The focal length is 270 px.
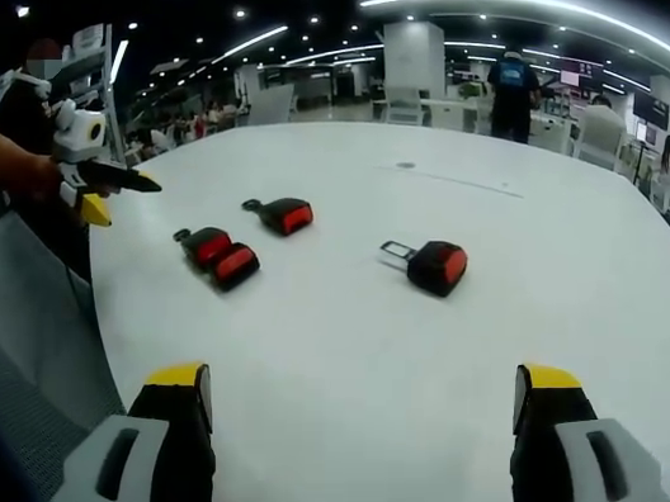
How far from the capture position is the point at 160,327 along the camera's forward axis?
22.4cm

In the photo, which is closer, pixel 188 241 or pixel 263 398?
pixel 263 398

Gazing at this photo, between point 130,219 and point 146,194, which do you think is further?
point 146,194

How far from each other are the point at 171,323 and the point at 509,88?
9.742 feet

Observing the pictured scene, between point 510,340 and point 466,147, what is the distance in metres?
0.69

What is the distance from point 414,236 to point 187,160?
1131 millimetres

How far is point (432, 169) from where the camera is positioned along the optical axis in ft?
1.71

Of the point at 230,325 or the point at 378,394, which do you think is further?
the point at 230,325

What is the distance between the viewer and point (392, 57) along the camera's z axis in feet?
13.94

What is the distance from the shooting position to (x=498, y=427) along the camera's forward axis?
0.12 m

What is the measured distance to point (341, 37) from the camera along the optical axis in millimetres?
4678

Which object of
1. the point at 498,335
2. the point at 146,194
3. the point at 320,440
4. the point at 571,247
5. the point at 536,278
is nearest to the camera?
the point at 320,440

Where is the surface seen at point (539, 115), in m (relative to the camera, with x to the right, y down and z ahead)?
(2.299, -1.567, 2.102)

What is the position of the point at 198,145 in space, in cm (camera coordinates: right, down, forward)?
(-85.0, -64.8, 141.3)

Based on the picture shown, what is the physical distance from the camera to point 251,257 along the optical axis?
0.900 feet

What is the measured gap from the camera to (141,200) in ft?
2.07

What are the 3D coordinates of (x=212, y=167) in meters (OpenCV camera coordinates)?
(-0.394, -0.264, 0.767)

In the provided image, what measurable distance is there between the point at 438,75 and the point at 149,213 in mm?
5510

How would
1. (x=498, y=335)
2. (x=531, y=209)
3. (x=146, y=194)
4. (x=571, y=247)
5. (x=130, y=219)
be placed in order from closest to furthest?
(x=498, y=335), (x=571, y=247), (x=531, y=209), (x=130, y=219), (x=146, y=194)

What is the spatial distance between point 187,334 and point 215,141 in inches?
58.60

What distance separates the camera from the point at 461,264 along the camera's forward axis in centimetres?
22.8

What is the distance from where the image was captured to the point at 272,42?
484.8cm

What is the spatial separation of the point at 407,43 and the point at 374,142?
502.4cm
